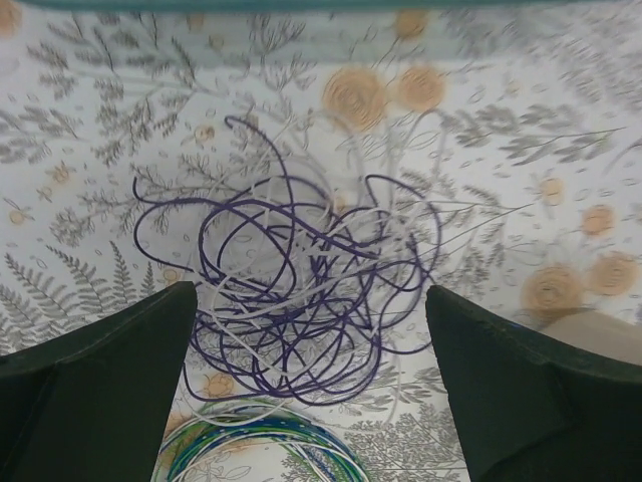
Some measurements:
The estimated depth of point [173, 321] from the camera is 12.7 cm.
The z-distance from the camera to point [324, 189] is 25.1 cm.
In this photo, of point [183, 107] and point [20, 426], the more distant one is point [183, 107].
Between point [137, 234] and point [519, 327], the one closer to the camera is point [519, 327].
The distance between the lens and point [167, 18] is 23.4 cm.
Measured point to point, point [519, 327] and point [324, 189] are 16.7 cm apart.
